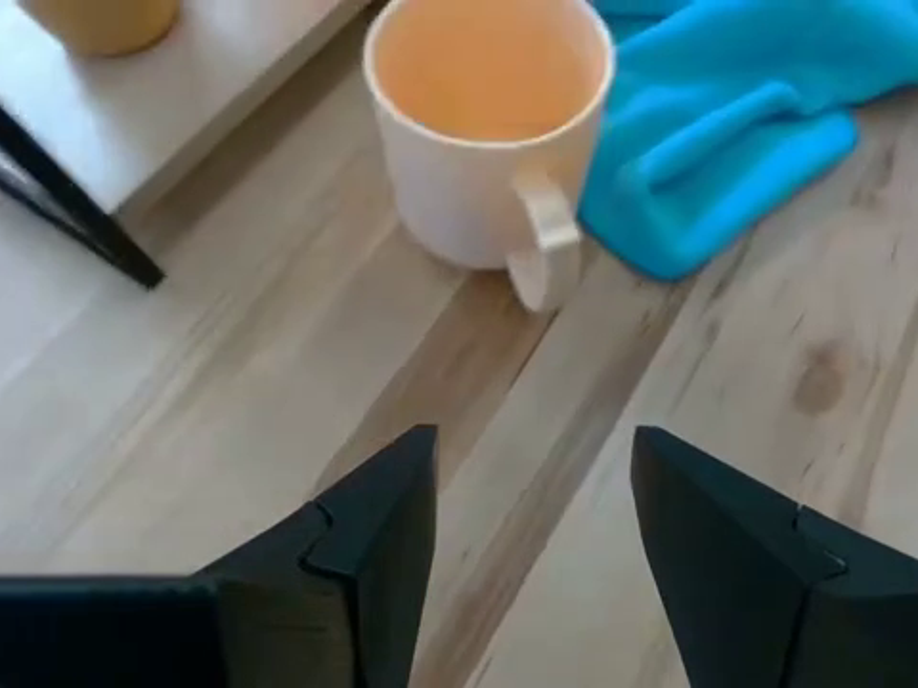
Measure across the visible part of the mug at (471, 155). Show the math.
Physical span ≈ 7.5 cm
Edges: (385, 155), (590, 155)
Apparent span = 590 - 385 = 205 px
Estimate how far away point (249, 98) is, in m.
0.271
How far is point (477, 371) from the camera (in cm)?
26.3
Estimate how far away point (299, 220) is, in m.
0.292
